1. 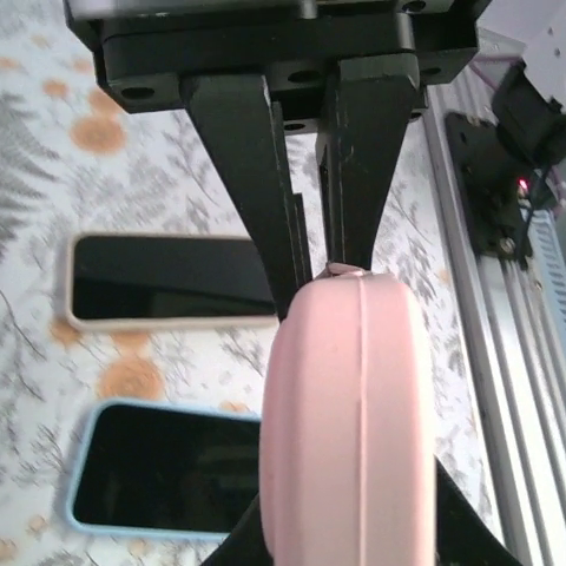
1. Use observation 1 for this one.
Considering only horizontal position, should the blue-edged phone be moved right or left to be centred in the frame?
Right
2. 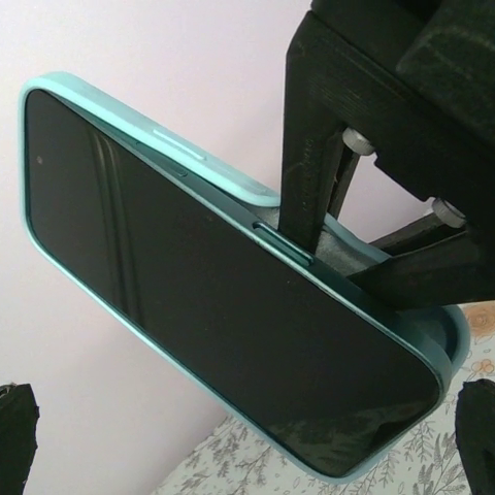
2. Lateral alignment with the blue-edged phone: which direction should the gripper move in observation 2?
Right
